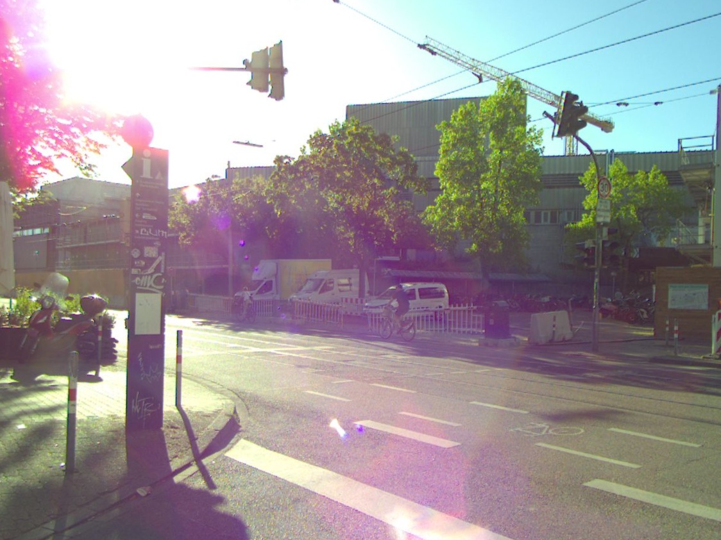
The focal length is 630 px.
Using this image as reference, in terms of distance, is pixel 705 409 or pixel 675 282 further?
pixel 675 282

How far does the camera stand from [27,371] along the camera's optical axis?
9150mm

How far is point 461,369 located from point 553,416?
4.41 metres

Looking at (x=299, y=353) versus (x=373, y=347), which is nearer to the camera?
(x=299, y=353)

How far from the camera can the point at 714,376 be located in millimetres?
13187

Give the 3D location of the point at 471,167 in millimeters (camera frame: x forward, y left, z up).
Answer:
(45449, -7479, 6776)

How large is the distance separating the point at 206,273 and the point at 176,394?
3830 centimetres

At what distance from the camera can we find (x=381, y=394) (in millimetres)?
9279

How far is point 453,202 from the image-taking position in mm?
46124

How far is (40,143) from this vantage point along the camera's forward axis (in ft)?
74.9

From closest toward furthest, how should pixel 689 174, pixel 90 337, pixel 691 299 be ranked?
pixel 90 337, pixel 691 299, pixel 689 174

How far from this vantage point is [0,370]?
9.09 m

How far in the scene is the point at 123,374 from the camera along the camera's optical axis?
20.0 ft

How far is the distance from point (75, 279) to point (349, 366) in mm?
51813

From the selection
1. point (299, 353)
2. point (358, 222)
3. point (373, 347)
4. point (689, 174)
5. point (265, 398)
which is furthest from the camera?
point (358, 222)

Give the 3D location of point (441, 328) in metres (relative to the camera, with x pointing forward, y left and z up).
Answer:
(26.05, -3.13, -2.27)

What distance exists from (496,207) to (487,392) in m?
38.2

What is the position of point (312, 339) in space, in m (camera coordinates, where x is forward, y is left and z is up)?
(18.09, 1.43, -1.93)

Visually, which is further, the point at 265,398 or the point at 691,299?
the point at 691,299

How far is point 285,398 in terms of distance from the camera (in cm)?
869

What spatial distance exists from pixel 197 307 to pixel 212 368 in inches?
1176

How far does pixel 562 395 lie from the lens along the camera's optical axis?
9.80 meters

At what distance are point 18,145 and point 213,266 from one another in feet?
102
